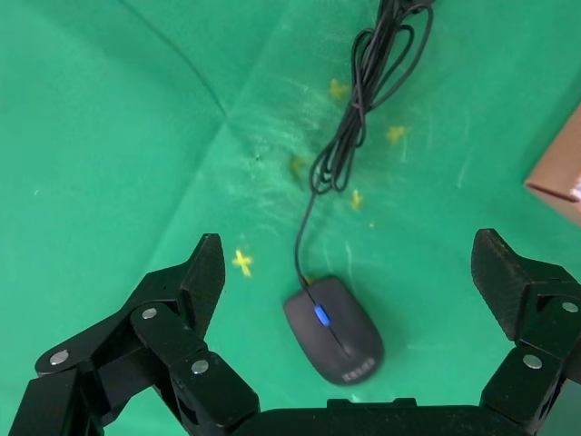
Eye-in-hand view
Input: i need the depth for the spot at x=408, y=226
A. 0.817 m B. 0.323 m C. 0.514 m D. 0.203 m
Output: B
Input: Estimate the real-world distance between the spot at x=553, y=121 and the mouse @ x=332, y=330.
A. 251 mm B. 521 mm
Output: A
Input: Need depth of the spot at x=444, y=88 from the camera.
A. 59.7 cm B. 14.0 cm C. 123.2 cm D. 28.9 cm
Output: D
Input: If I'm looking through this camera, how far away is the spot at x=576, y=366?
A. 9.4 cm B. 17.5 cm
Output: A
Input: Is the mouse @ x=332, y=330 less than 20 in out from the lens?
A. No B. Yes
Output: B
